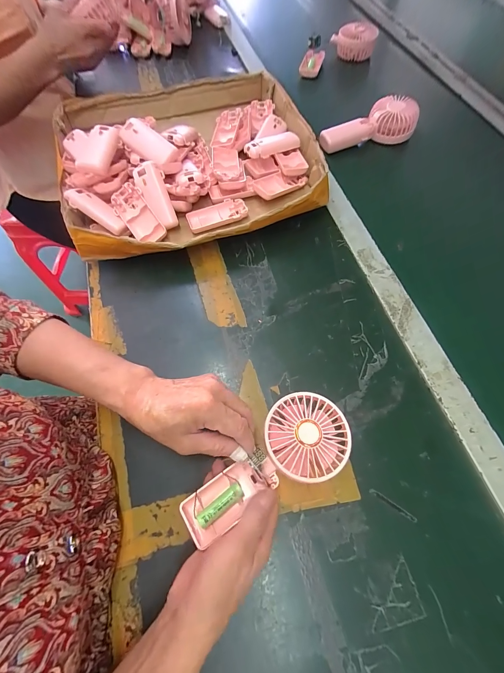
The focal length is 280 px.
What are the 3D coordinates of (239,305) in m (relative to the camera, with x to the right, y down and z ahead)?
(-0.018, -0.044, 0.403)

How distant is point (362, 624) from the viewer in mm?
260

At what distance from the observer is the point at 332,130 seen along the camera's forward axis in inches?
21.32

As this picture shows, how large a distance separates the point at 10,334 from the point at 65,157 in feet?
1.20

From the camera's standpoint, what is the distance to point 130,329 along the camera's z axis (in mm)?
390

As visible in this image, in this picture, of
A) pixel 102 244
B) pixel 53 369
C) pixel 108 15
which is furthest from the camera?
pixel 108 15

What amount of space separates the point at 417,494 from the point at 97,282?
1.623 feet

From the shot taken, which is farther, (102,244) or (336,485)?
(102,244)

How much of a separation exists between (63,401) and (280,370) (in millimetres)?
278

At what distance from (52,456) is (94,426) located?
0.412 feet

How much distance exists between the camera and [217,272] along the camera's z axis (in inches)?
16.88

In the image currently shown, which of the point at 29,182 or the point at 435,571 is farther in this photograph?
the point at 29,182

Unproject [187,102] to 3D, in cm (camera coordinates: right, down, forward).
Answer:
(-13.3, -48.4, 58.6)

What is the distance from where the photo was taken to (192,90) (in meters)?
0.57

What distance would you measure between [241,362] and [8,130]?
2.518ft

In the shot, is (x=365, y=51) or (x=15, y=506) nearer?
(x=15, y=506)

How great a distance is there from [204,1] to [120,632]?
1410 mm

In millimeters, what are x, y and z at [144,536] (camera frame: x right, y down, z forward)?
(-109, 204, 289)

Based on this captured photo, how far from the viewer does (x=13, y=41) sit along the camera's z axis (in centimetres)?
51.7

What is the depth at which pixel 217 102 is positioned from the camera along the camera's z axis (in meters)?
0.60

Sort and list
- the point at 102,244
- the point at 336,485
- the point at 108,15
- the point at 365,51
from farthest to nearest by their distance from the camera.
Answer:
the point at 365,51 → the point at 108,15 → the point at 102,244 → the point at 336,485

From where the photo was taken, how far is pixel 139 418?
250 mm

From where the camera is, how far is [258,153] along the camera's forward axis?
482 millimetres
